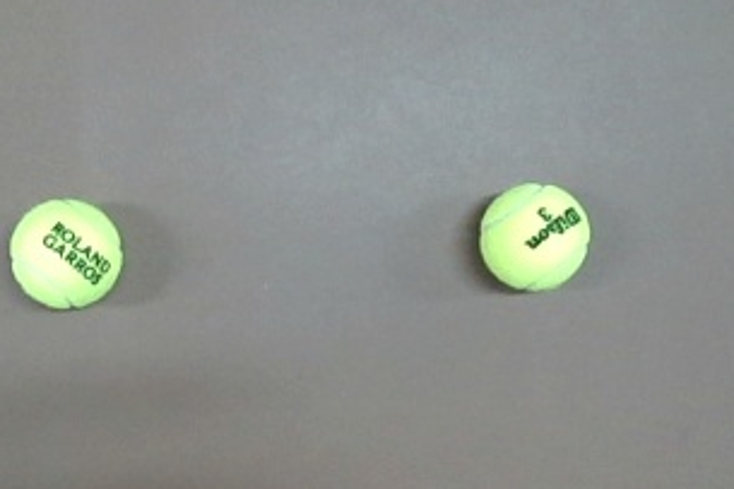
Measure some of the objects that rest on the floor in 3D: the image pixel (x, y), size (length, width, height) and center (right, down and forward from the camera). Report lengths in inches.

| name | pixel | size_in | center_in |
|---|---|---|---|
| yellow tennis ball | [63, 254] | [2.5, 2.4, 2.4] | [-7.3, 0.2, 22.7] |
| yellow tennis ball | [533, 237] | [2.5, 2.4, 2.4] | [4.1, -0.2, 24.0] |

